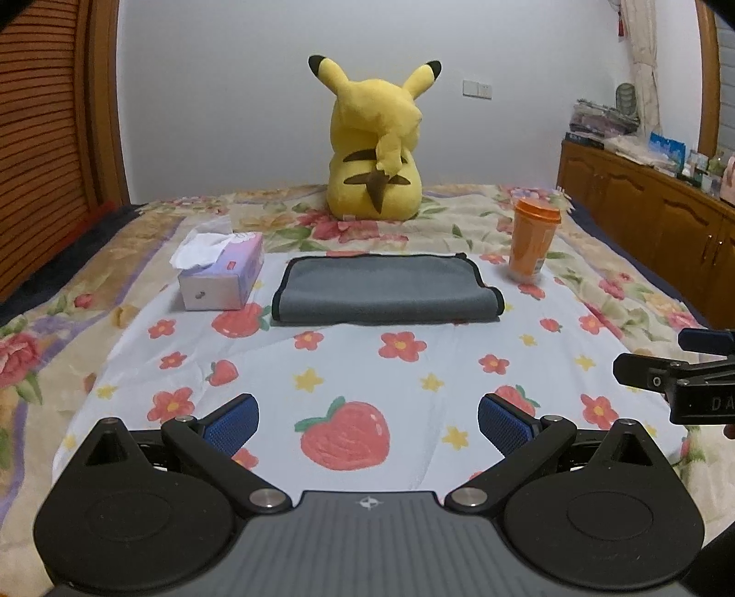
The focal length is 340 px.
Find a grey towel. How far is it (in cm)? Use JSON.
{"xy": [386, 291], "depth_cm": 45.1}
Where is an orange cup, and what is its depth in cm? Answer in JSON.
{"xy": [533, 245], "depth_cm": 48.8}
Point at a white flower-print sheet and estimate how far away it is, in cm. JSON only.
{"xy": [367, 367], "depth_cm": 35.4}
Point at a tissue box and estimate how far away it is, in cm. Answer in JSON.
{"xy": [220, 271], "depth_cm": 40.4}
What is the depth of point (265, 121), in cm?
144.5
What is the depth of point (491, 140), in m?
1.61
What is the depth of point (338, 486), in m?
0.24
